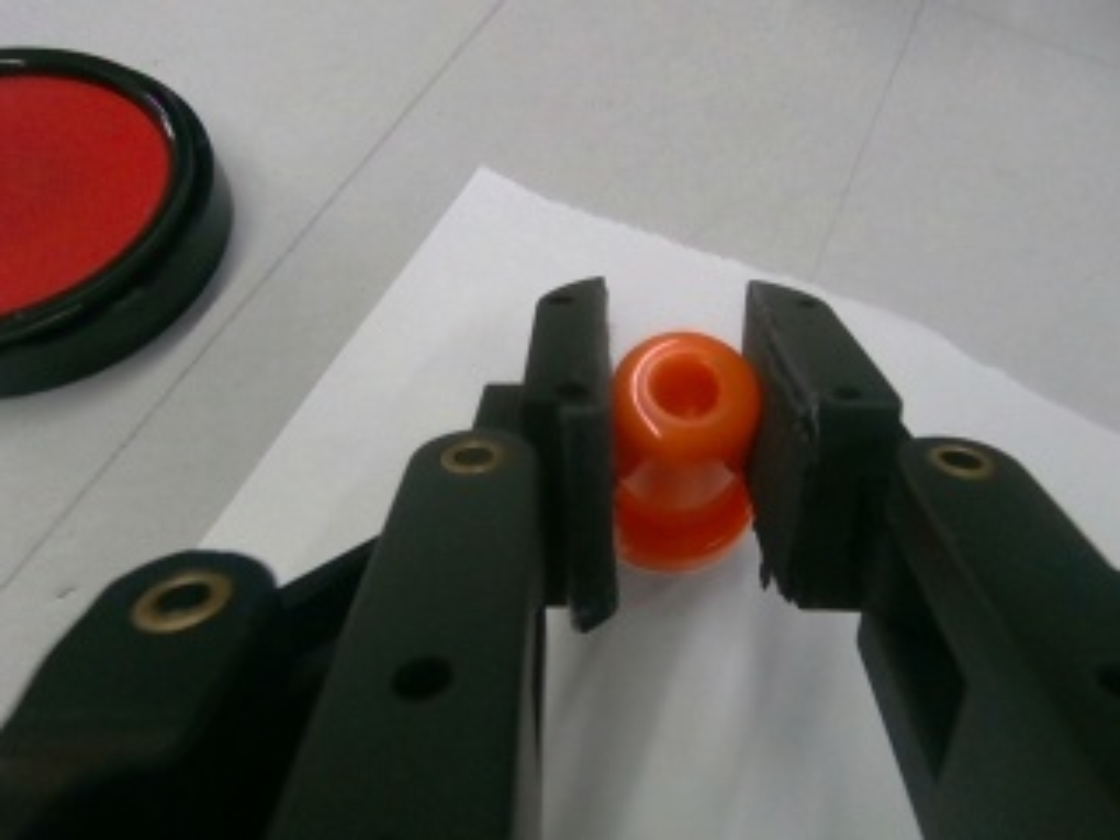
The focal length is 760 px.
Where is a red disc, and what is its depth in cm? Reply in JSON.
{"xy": [22, 155], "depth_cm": 13.2}
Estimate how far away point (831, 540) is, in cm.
8.3
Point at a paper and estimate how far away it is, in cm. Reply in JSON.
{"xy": [712, 722], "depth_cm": 11.1}
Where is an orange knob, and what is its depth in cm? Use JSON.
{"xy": [687, 400], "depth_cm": 10.1}
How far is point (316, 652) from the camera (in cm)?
6.8
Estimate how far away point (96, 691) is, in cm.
4.9
